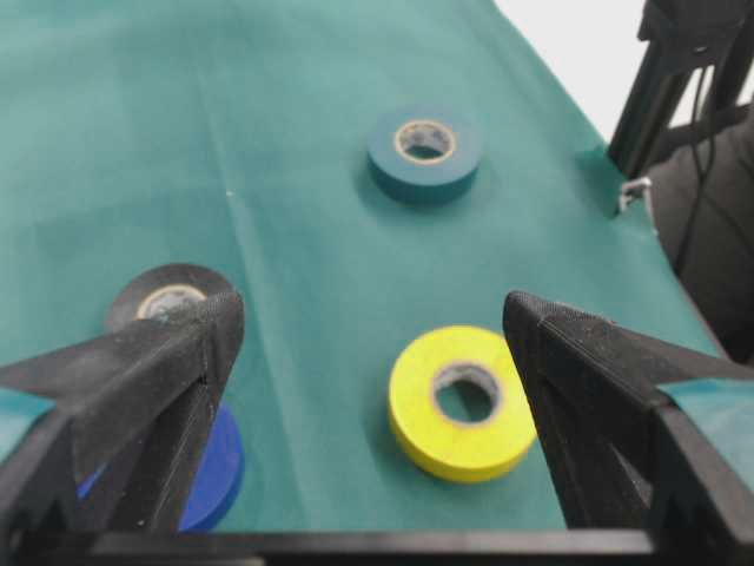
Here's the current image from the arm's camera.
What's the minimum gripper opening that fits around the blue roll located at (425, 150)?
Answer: Approximately 6.9cm
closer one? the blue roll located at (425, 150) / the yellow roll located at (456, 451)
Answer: The yellow roll
